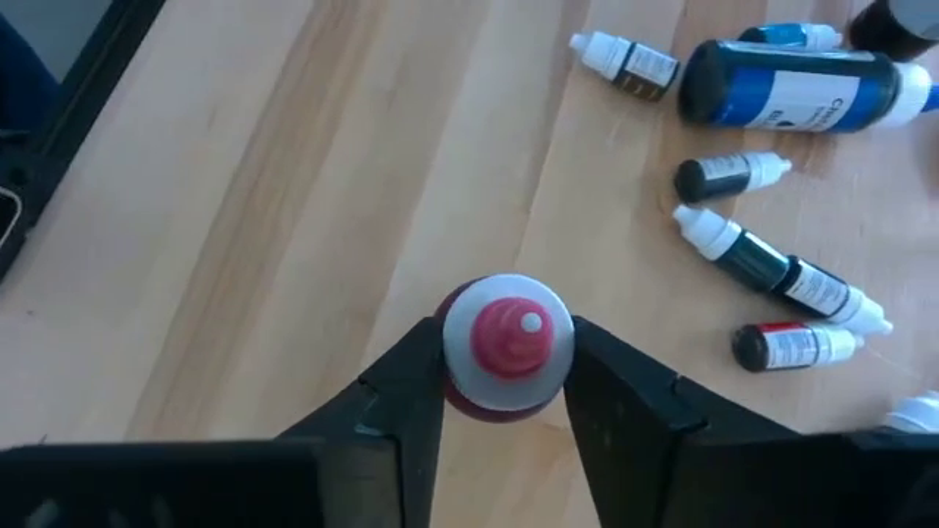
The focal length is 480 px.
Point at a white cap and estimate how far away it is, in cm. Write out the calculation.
Pixel: (712, 232)
Endpoints: (687, 207), (728, 247)
Size in pixels = √((728 - 687)² + (247 - 207)²) = 57 px
Actual size ≈ 2.3 cm
Depth = focal length · actual size / size in pixels = 480 · 2.3 / 57 = 19.4 cm
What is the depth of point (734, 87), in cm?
19.3
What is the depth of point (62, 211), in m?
0.190
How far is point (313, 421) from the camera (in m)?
0.062
